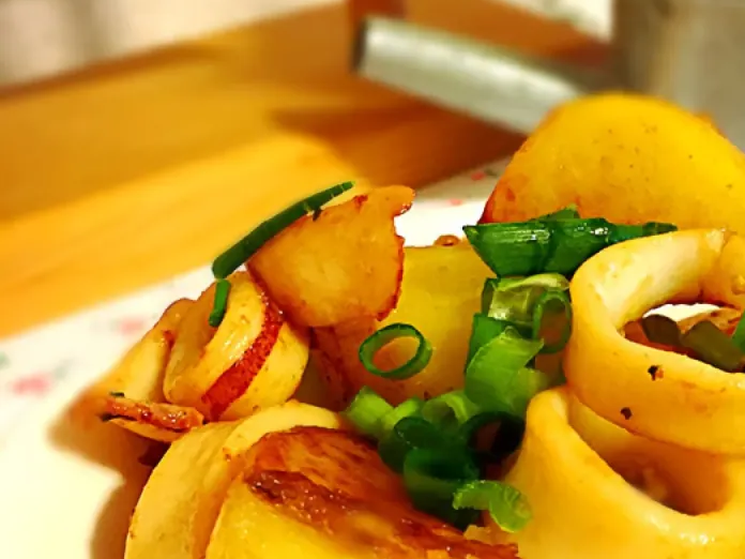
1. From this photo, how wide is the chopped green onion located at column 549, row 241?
0.7 centimeters
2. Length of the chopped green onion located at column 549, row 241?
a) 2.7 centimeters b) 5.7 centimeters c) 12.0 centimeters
a) 2.7 centimeters
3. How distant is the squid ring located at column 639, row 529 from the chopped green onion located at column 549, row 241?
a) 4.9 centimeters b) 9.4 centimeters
a) 4.9 centimeters
